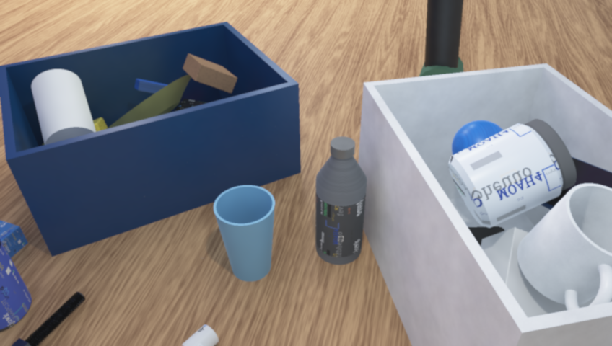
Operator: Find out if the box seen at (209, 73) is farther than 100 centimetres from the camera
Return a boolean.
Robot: false
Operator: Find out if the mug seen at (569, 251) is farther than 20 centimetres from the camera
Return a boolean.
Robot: true
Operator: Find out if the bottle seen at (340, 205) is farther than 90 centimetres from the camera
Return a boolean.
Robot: false
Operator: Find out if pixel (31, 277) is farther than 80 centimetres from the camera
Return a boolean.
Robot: false
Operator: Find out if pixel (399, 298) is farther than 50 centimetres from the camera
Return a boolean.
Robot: true
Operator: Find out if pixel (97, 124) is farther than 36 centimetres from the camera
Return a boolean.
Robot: true
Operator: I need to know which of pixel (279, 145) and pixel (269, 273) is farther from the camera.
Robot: It's pixel (279, 145).
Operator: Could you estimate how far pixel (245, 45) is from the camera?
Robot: Estimated at 86.2 centimetres.
